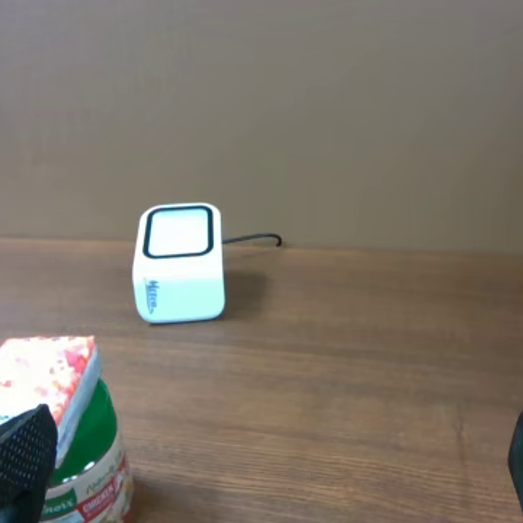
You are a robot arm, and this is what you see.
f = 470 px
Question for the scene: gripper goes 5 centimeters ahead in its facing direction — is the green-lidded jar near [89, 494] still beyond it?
yes
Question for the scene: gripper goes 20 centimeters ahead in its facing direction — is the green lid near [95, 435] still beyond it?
no
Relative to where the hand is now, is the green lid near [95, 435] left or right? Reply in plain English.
Relative to the gripper, the green lid near [95, 435] is on the left.
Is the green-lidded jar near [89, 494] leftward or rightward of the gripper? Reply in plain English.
The green-lidded jar near [89, 494] lies to the gripper's left.
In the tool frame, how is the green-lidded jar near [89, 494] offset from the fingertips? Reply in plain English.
Measured from the fingertips in the gripper's own frame, the green-lidded jar near [89, 494] lies 10.2 centimeters to the left, 14.2 centimeters down and 9.9 centimeters forward.
